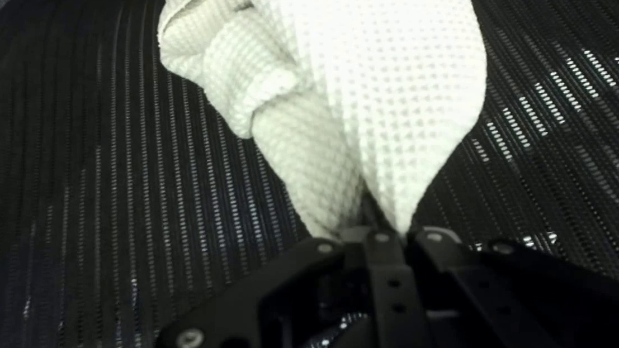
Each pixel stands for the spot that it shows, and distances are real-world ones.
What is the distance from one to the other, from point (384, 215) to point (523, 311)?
61mm

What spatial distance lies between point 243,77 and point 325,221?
6.8cm

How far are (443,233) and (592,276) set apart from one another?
0.128 feet

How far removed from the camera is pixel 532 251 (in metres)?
0.119

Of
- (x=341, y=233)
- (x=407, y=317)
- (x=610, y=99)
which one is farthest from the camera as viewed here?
(x=610, y=99)

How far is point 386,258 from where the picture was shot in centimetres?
11.6

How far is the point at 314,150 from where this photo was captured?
0.541 feet

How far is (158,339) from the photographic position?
8.7 cm

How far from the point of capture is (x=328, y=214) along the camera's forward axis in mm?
162

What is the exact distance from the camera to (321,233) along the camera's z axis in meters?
0.162

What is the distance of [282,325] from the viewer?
0.106 metres

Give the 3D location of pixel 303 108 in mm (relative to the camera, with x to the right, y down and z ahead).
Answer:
(-3, -27, 166)

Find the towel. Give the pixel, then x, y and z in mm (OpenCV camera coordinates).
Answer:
[395,78], at (31, -35, 149)

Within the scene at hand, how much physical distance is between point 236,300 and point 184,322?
0.042 ft

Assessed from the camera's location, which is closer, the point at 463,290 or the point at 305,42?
the point at 463,290

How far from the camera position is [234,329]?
9.0cm

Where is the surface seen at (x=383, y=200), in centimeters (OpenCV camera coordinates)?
(2.7, 1.0, 15.0)

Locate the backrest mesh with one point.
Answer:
(116, 161)
